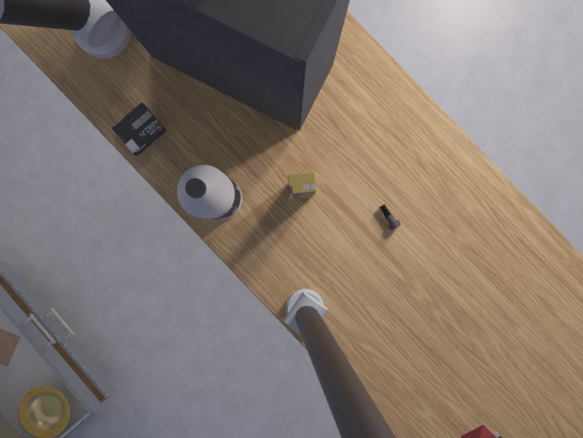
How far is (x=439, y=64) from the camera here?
82.22 inches

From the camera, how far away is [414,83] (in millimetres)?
1135

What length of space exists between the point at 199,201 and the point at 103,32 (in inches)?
17.20

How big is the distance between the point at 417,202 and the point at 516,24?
1341 millimetres

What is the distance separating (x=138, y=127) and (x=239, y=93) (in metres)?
0.228

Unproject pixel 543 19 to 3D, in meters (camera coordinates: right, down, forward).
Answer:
(0.973, -0.770, 2.091)

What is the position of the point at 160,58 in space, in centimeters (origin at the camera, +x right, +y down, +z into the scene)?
(-26.5, -32.5, 109.5)

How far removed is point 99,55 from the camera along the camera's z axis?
1.108 meters

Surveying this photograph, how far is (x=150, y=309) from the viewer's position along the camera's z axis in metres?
2.075

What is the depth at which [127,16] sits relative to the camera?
880 millimetres

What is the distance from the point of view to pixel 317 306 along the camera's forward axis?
3.291ft

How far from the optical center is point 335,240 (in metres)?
1.130

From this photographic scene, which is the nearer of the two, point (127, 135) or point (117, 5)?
point (117, 5)

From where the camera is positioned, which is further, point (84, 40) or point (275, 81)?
point (84, 40)

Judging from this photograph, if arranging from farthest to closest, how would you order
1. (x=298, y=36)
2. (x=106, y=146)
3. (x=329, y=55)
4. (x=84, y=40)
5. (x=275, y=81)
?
(x=106, y=146) > (x=84, y=40) > (x=329, y=55) > (x=275, y=81) > (x=298, y=36)

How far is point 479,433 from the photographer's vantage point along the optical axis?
2.791 ft

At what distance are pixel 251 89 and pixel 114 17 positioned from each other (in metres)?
0.320
